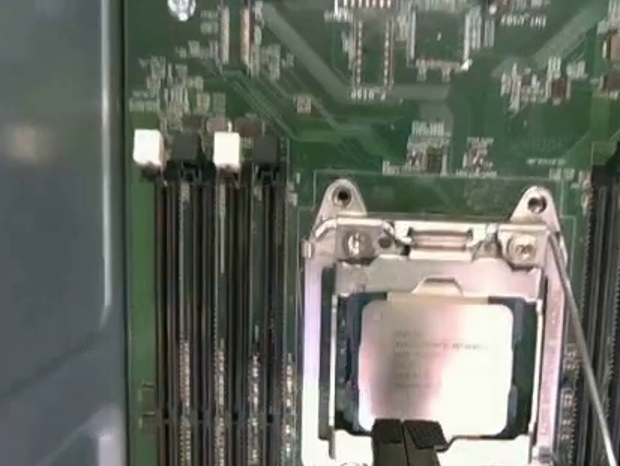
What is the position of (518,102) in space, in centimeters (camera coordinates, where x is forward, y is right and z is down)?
(16.4, 6.0, -3.7)

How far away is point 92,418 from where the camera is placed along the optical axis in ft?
0.563

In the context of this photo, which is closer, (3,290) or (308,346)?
(3,290)

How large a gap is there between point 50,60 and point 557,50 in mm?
132

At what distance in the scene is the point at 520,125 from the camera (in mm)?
165

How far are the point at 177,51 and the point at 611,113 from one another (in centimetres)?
12.5

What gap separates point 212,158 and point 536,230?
0.092 meters

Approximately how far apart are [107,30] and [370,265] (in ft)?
0.320

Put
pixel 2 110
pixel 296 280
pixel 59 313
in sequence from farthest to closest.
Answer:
pixel 296 280 → pixel 59 313 → pixel 2 110

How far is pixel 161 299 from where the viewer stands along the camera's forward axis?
0.180 metres

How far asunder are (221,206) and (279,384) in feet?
0.182

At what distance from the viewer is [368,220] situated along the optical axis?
0.551 feet

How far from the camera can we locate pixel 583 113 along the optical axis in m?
0.163

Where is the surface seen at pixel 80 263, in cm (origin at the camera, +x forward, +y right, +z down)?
(16.0, -5.9, 0.8)

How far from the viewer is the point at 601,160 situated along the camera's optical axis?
164mm

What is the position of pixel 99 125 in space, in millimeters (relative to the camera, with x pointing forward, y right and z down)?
(168, -57, -30)

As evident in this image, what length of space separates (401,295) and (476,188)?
0.124 feet

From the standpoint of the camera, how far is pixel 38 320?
0.142 metres

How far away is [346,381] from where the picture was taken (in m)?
0.175

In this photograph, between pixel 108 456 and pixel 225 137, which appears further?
pixel 108 456

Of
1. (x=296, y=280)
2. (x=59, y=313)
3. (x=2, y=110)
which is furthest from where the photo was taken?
(x=296, y=280)

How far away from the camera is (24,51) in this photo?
0.431 feet

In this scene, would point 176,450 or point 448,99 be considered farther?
point 176,450
